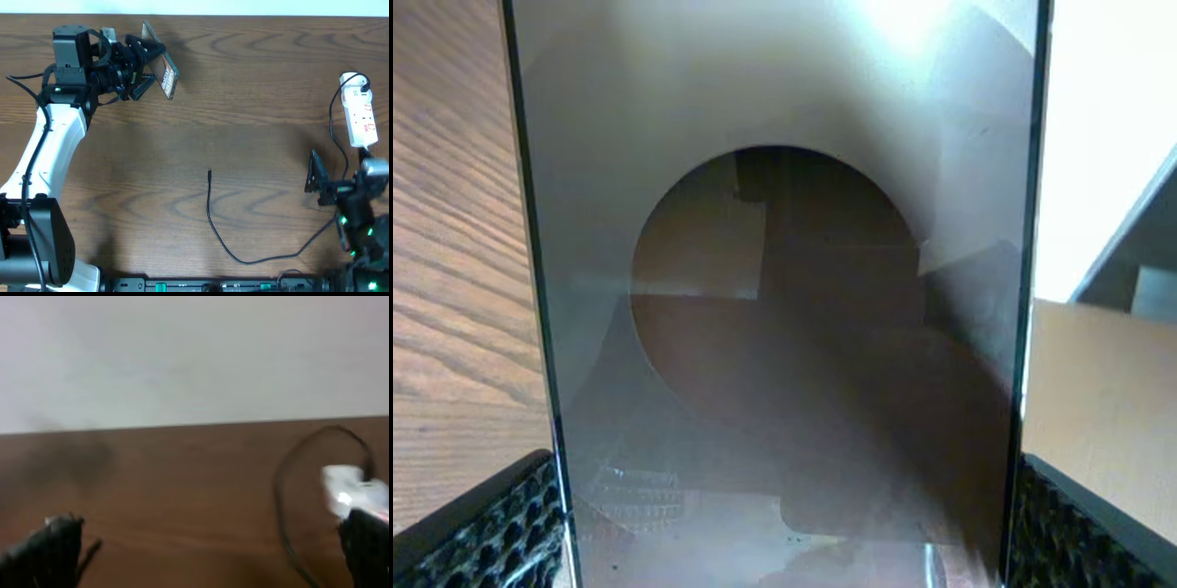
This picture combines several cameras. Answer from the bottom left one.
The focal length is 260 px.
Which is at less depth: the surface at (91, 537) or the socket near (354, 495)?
socket near (354, 495)
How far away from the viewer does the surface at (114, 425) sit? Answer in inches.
27.3
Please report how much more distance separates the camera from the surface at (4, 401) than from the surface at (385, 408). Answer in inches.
6.4
